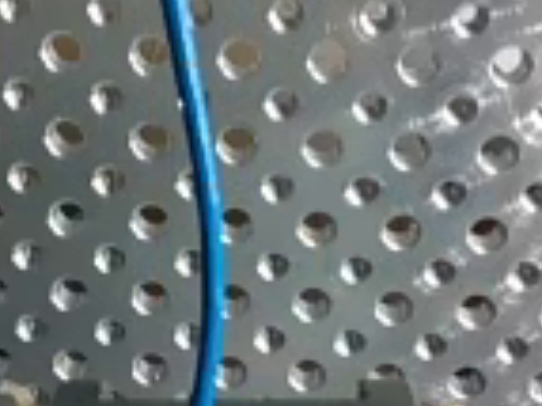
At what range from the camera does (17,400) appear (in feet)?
0.940

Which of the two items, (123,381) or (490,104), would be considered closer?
(490,104)

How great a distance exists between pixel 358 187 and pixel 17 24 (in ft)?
0.286

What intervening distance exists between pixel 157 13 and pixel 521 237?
3.93 inches

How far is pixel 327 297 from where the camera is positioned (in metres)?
0.284

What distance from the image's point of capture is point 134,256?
0.276 meters

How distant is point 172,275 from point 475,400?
8.4 cm

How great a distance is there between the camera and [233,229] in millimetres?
278

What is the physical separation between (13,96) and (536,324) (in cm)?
13.7

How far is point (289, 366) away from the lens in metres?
0.286

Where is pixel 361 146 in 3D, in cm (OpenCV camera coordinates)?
(2.1, -1.3, 26.7)

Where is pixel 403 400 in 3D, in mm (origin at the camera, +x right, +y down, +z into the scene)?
(15, 22, 127)

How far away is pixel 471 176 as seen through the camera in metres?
0.269

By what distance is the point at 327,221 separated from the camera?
0.279 m

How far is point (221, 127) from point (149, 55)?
2.3 cm

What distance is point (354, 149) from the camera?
0.267 m

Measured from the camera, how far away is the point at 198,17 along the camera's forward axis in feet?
0.851

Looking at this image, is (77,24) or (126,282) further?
(126,282)

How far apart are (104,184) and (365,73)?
0.067 metres

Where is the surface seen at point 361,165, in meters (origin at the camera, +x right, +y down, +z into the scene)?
(0.021, -0.009, 0.268)

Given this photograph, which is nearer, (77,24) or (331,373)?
(77,24)
